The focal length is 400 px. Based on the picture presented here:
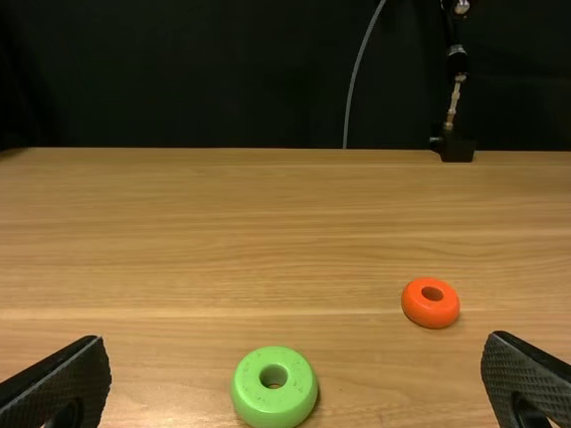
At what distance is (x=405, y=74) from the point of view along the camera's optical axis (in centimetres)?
65.2

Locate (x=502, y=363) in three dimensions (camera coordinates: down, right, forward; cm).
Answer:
(2.8, 4.1, 7.3)

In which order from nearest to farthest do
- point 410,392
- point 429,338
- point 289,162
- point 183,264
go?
point 410,392 → point 429,338 → point 183,264 → point 289,162

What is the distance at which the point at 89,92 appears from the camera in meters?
0.652

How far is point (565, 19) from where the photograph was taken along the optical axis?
626 millimetres

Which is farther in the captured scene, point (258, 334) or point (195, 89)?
point (195, 89)

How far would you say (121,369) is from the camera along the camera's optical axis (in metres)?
0.261

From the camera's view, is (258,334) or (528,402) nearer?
(528,402)

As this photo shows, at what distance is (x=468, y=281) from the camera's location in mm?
344

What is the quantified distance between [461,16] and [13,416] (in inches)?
22.29

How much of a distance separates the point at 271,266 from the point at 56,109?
535 mm

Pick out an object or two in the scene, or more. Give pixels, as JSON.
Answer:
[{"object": "light green ring", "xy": [248, 399]}]

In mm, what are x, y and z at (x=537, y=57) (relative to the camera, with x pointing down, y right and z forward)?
(-265, 426, 654)

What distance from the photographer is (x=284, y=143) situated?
711mm

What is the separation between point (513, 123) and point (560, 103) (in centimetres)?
8.4

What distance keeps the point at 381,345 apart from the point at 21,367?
24.6 centimetres

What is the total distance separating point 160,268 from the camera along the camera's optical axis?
1.162 feet

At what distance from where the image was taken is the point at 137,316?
0.992 ft
